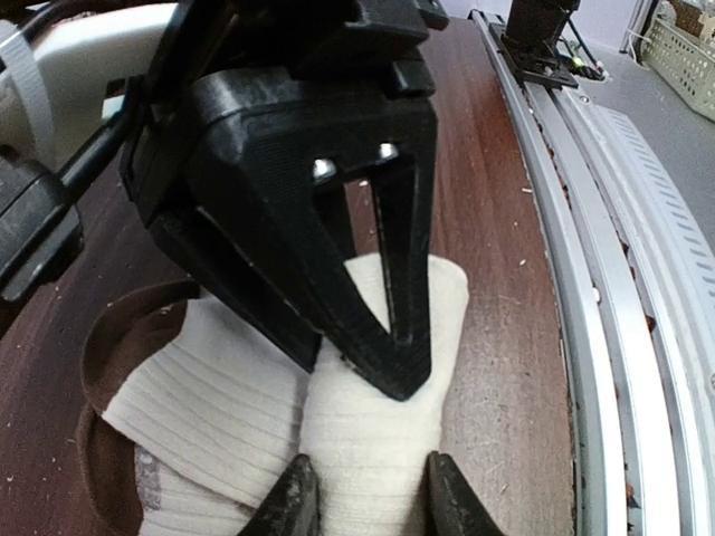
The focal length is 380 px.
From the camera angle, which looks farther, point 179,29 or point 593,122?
point 593,122

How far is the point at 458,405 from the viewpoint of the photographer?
4.95 inches

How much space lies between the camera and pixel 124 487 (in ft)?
0.309

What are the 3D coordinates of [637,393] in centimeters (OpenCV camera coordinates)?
(11.5, 4.9, 12.7)

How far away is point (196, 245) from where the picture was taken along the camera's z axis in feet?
0.300

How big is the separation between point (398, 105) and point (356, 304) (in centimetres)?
4.6

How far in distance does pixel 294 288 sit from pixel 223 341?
72 mm

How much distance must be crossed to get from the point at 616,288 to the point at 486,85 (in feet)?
0.718

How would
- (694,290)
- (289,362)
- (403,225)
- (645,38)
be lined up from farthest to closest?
(645,38)
(694,290)
(289,362)
(403,225)

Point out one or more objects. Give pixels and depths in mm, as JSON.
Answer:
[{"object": "socks", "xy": [225, 414], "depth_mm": 111}]

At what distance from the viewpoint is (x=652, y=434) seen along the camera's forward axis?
4.53 inches

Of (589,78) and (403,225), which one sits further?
(589,78)

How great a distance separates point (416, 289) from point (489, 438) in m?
0.066

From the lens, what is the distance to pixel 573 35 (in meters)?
0.413

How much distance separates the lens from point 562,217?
18.9 cm

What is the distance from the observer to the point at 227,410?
0.112 m

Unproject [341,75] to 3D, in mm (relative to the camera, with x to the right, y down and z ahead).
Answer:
(-5, -41, 69)

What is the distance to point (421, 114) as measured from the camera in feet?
0.284
